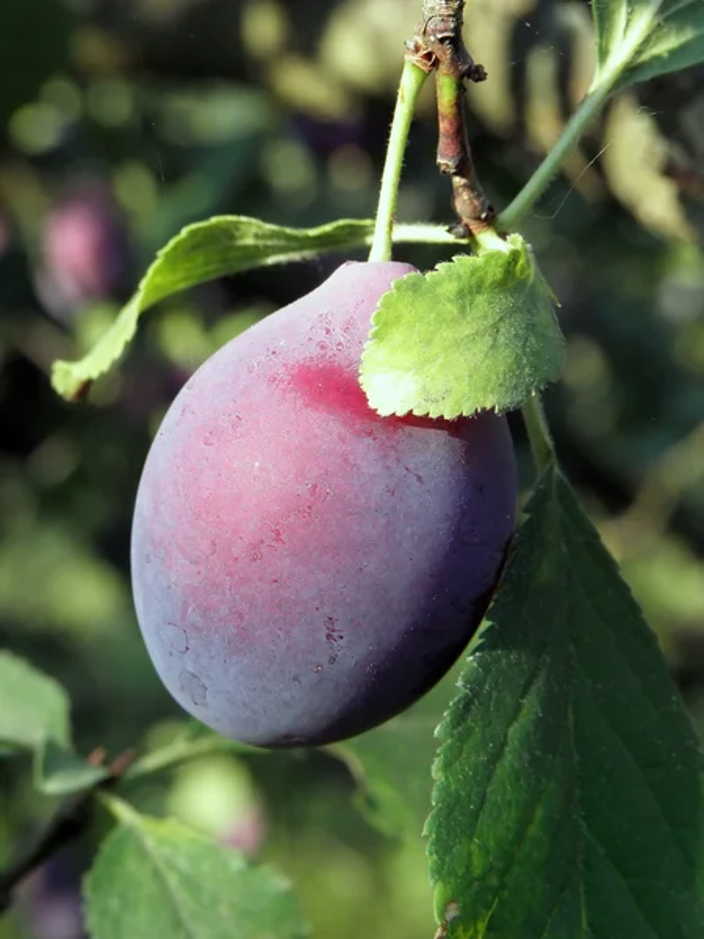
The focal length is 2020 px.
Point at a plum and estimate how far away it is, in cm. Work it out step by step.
Location: (315, 529)
Endpoints: (282, 745), (352, 266)
Apparent size = √((352 − 282)² + (745 − 266)²) = 484 px
Real size ≈ 4.4 cm
Distance from the camera = focal length × real size ÷ apparent size = 2020 × 4.4 ÷ 484 = 18.4 cm
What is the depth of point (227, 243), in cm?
20.4
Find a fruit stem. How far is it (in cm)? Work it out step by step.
Location: (396, 160)
Endpoints: (377, 260), (413, 63)
Apparent size = √((413 − 377)² + (260 − 63)²) = 200 px
Real size ≈ 1.8 cm
Distance from the camera = focal length × real size ÷ apparent size = 2020 × 1.8 ÷ 200 = 18.2 cm
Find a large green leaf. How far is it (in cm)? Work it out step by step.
Location: (202, 266)
Endpoints: (52, 373), (371, 223)
Apparent size = √((371 − 52)² + (373 − 223)²) = 353 px
Real size ≈ 3.6 cm
Distance from the camera = focal length × real size ÷ apparent size = 2020 × 3.6 ÷ 353 = 20.6 cm
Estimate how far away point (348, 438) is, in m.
0.180
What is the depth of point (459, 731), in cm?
18.9
